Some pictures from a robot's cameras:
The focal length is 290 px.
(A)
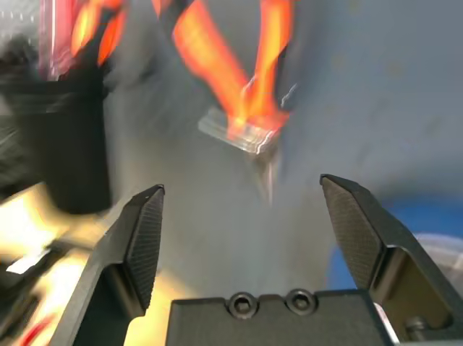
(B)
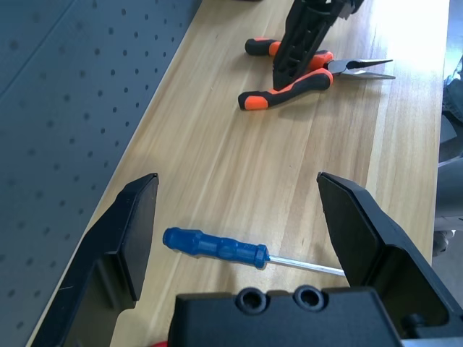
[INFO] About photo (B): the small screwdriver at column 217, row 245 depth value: 23.6 cm
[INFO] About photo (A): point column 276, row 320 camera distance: 6.1 cm
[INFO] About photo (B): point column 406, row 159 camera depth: 25.3 cm
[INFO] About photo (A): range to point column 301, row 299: 6.7 cm
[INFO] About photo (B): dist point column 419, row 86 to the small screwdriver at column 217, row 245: 25.5 cm
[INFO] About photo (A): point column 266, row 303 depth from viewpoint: 6.5 cm
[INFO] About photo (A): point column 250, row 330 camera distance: 6.0 cm
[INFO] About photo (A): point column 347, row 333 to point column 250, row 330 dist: 2.0 cm
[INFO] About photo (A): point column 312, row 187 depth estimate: 22.5 cm
